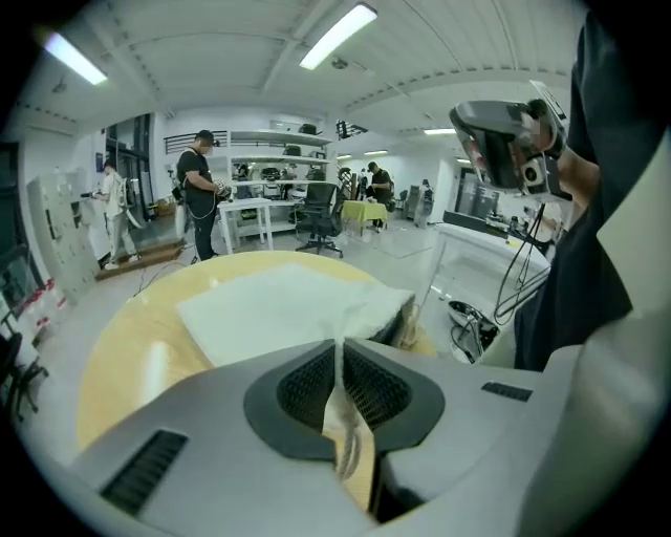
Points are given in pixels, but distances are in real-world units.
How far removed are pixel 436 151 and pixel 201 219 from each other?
6949 millimetres

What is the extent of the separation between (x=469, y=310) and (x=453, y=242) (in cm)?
101.0

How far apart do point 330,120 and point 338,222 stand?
314.3 cm

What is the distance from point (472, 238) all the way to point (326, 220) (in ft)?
5.490

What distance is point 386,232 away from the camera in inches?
154.53

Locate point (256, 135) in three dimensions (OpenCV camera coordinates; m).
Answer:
(-1.442, -2.322, 2.200)

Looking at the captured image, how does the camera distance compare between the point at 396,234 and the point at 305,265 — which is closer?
the point at 305,265

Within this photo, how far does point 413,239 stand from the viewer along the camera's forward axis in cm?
351.2

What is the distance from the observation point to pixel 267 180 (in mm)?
2494

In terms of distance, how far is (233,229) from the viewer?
8.034 ft

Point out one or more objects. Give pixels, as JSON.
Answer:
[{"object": "bag", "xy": [283, 309]}, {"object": "cord", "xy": [347, 446]}]

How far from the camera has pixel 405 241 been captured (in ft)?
10.989

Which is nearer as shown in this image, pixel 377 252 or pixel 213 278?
pixel 213 278

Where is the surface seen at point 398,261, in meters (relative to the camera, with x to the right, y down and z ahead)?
(0.980, -0.049, 2.398)

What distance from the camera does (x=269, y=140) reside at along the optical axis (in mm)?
2513

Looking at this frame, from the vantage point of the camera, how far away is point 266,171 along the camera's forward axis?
2.596m

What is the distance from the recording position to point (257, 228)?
9.637 feet

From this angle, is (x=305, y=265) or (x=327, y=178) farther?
(x=327, y=178)
